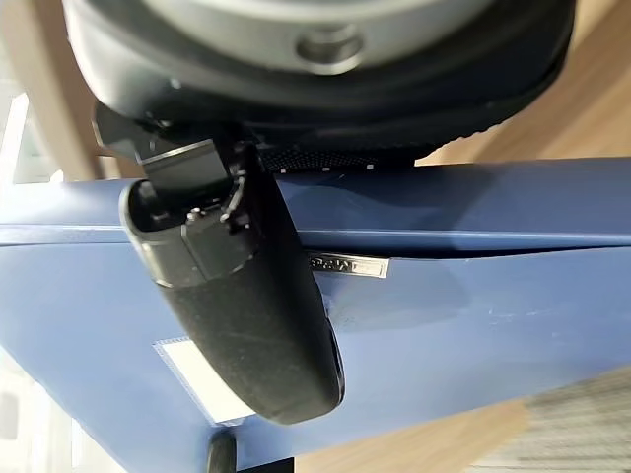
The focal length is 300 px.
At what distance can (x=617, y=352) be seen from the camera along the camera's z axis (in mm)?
140

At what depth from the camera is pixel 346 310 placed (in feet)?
0.376

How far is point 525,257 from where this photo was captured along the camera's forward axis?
0.099m

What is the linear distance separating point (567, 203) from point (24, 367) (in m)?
0.212

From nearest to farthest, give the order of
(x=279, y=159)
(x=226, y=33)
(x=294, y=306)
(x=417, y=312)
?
(x=226, y=33) < (x=294, y=306) < (x=279, y=159) < (x=417, y=312)

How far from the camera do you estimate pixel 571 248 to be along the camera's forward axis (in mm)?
97

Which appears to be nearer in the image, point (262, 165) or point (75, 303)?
point (262, 165)

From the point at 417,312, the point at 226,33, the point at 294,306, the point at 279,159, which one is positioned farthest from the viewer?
the point at 417,312

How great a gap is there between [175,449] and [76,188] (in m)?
0.157

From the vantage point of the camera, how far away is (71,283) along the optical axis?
4.03 inches

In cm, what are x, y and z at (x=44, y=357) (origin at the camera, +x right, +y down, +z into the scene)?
(-10.8, 4.5, 12.2)

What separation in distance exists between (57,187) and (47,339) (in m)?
0.060

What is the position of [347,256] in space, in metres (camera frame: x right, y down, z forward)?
(0.012, 0.004, 0.101)

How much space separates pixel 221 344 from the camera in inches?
2.67

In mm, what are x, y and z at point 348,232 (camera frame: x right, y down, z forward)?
(12, -4, 98)

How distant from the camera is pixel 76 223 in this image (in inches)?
3.52

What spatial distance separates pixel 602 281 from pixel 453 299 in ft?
0.184

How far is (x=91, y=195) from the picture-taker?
0.095 m

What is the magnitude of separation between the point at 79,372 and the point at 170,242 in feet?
0.392

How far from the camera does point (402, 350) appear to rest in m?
0.130

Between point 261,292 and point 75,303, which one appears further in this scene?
point 75,303
